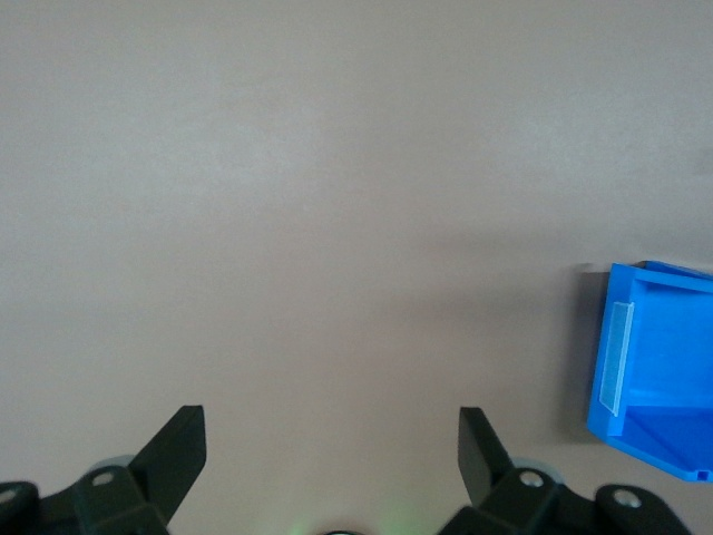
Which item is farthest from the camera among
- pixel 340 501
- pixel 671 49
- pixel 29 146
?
pixel 340 501

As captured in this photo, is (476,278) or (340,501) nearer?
(476,278)

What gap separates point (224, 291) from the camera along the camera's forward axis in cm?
58.6

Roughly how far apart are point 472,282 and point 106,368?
526mm

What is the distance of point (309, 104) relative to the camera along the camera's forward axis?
0.54 metres

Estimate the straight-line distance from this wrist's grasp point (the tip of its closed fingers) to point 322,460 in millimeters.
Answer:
512

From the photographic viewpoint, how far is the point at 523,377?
596 millimetres

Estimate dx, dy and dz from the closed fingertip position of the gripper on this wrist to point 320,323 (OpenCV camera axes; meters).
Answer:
(-0.044, 0.008, 0.427)

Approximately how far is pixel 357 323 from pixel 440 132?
27.3cm

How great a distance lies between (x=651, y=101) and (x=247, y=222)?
1.740 feet

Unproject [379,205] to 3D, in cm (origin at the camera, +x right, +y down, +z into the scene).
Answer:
(2.5, -8.6, 56.1)

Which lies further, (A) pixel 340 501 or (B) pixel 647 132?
(A) pixel 340 501

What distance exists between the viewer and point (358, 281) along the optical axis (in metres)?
0.58

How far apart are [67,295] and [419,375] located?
0.50 metres

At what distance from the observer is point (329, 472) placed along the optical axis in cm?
63.1

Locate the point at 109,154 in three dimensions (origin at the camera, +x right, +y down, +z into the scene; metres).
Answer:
(-0.325, -0.153, 0.557)

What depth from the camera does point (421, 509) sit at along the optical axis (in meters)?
0.64

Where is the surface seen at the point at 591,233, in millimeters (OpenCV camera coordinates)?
(301, -50, 559)

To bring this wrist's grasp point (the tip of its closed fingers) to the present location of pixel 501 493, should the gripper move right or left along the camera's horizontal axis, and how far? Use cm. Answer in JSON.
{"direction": "right", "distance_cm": 4.5}

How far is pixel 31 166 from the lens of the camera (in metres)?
0.56

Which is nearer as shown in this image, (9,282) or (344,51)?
(344,51)

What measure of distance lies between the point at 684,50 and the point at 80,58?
74.4 centimetres

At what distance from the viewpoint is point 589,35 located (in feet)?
1.70

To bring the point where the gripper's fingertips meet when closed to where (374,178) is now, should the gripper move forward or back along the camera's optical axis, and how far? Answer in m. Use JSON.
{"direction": "forward", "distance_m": 0.392}

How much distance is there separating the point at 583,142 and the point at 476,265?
0.20 m

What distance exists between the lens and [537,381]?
59.6cm

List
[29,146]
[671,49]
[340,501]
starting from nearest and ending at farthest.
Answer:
[671,49], [29,146], [340,501]
